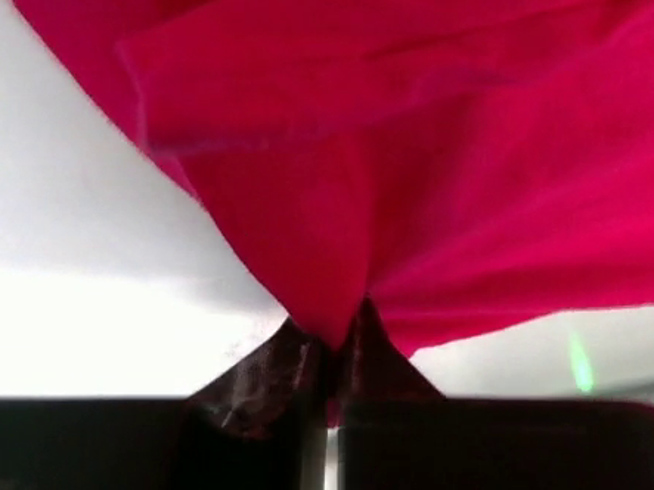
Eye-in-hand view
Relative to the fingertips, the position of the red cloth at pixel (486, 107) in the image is higher.
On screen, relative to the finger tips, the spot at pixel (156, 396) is lower.
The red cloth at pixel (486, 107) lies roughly 6.4 centimetres from the fingertips.
